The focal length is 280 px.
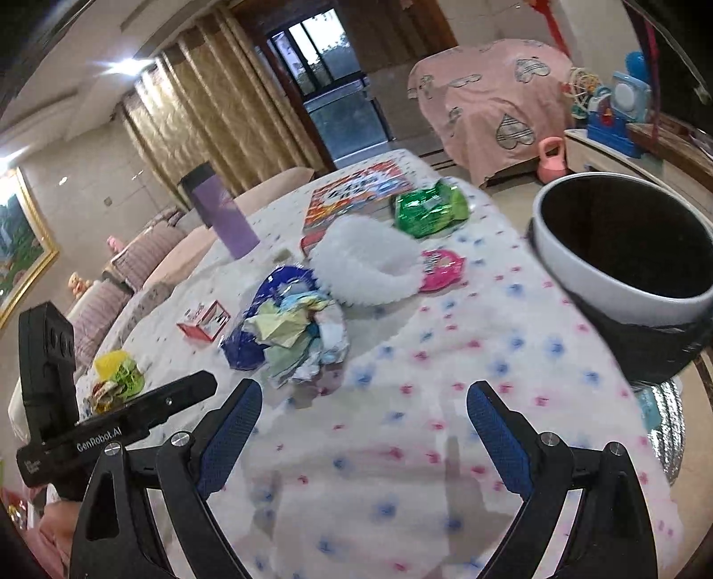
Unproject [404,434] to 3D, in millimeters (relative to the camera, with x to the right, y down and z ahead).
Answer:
(24, 75, 146)

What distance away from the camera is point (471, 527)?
93mm

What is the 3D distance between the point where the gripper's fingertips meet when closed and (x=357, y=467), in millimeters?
60

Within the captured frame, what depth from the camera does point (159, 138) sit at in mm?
1747

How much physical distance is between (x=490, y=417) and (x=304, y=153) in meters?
2.359

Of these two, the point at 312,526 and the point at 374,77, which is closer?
the point at 312,526

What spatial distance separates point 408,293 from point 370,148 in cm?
368.3

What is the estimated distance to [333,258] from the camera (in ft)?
0.608

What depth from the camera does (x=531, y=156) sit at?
3.400 ft

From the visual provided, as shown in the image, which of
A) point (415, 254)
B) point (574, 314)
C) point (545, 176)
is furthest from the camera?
point (545, 176)

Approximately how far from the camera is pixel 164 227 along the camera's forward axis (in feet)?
6.552

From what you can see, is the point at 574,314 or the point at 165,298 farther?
the point at 165,298

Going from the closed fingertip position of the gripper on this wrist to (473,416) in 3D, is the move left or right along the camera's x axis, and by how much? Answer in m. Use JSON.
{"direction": "right", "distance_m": 0.045}

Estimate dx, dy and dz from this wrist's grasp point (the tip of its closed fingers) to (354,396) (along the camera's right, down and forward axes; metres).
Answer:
(-0.006, 0.025, 0.052)

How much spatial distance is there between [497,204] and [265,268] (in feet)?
3.982

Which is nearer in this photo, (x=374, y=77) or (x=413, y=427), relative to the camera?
(x=413, y=427)

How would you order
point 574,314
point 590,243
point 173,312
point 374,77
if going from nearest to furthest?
point 574,314, point 590,243, point 173,312, point 374,77

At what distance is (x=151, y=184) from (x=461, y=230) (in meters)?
3.304

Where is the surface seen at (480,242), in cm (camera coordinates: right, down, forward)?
(11.2, -6.0, 23.9)

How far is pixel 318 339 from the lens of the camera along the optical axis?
7.38 inches

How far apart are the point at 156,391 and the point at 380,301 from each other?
0.163 meters

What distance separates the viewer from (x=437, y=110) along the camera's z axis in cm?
134.9

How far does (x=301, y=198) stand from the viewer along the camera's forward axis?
0.591 meters

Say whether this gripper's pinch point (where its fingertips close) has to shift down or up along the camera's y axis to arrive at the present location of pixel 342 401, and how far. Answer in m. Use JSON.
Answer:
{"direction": "down", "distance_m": 0.030}

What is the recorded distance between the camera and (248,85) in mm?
1521

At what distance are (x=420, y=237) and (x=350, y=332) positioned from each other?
130 millimetres

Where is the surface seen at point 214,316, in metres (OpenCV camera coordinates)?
(-0.192, 0.015, 0.320)
